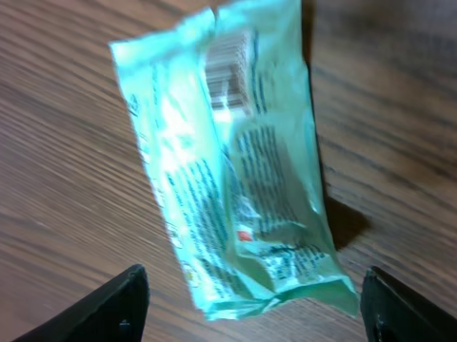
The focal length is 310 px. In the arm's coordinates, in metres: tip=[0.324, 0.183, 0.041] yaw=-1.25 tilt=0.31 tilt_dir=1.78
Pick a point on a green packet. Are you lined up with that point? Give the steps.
Green packet: at (212, 75)
Where the gripper would land: (269, 245)
Offset right in the image ≈ -0.022 m
Offset up in the image ≈ 0.059 m
Image right, in the arm's axes = (cos(yaw), sin(yaw)) = (cos(-1.25), sin(-1.25)) = (0.315, -0.949)
Image up, in the arm's axes = (-sin(yaw), cos(yaw)) = (0.949, 0.315)
Move = offset right * image right + offset up * image up = -0.022 * (0.315, -0.949) + 0.059 * (0.949, 0.315) = (0.049, 0.039) m
New position = tip + move = (0.324, 0.183) + (0.049, 0.039) = (0.373, 0.222) m
Distance to move = sqrt(0.049^2 + 0.039^2) = 0.063 m
Lined up (within 0.02 m)? 0.063 >= 0.02, so no
